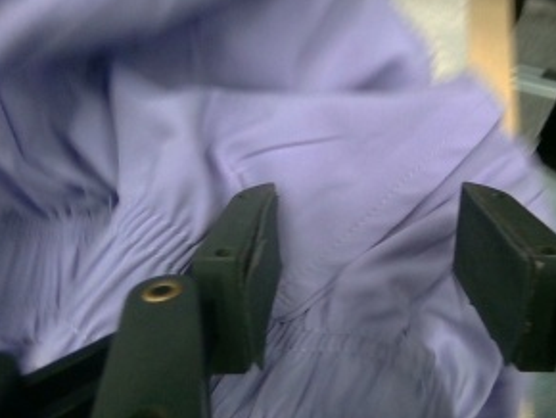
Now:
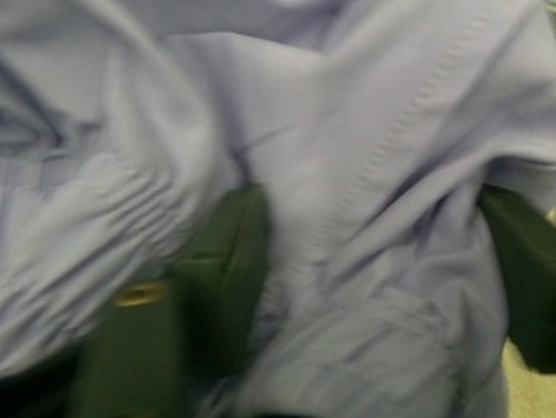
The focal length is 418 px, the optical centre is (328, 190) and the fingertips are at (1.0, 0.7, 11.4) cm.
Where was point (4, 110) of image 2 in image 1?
[81, 186]
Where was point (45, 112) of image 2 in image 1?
[107, 183]
